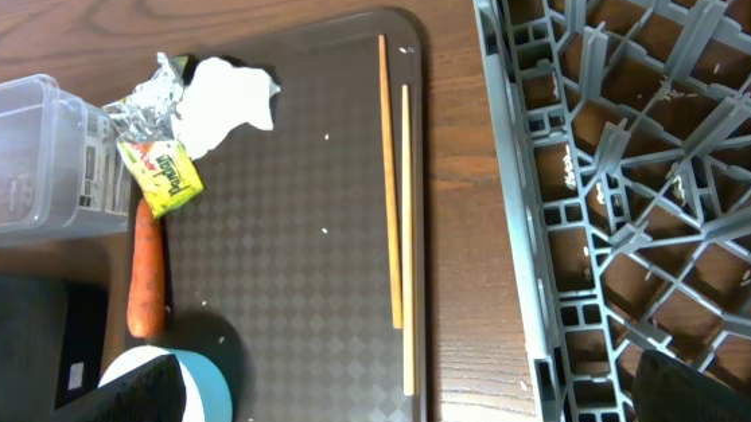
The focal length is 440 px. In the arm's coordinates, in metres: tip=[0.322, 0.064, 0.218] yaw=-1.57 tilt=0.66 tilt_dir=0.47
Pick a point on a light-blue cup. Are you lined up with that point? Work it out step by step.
Light-blue cup: at (207, 415)
Going straight down, the gripper lands at: (519, 326)
Error right in the picture ≈ -0.228 m
Error up in the picture ≈ -0.071 m
Picture right, in the arm's axes = (cos(yaw), sin(yaw)) = (cos(-1.57), sin(-1.57)) = (0.001, -1.000)
Picture up, in the arm's axes = (-sin(yaw), cos(yaw)) = (1.000, 0.001)
Move = error right × picture right + error up × picture up = -0.228 × (0.001, -1.000) + (-0.071) × (1.000, 0.001) = (-0.071, 0.228) m
New position = tip + move = (0.322, 0.064) + (-0.071, 0.228) = (0.251, 0.292) m
Distance to move = √((-0.071)² + 0.228²) = 0.239 m
Lined up (within 0.02 m)? 0.239 ≥ 0.02, so no
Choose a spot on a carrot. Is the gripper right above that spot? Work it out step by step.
Carrot: at (144, 312)
Going straight down, the gripper lands at: (519, 326)
Error right in the picture ≈ -0.321 m
Error up in the picture ≈ 0.003 m
Picture right, in the arm's axes = (cos(yaw), sin(yaw)) = (cos(-1.57), sin(-1.57)) = (0.001, -1.000)
Picture up, in the arm's axes = (-sin(yaw), cos(yaw)) = (1.000, 0.001)
Move = error right × picture right + error up × picture up = -0.321 × (0.001, -1.000) + 0.003 × (1.000, 0.001) = (0.003, 0.321) m
New position = tip + move = (0.322, 0.064) + (0.003, 0.321) = (0.325, 0.385) m
Distance to move = √(0.003² + 0.321²) = 0.321 m
Lined up (within 0.02 m)? 0.321 ≥ 0.02, so no
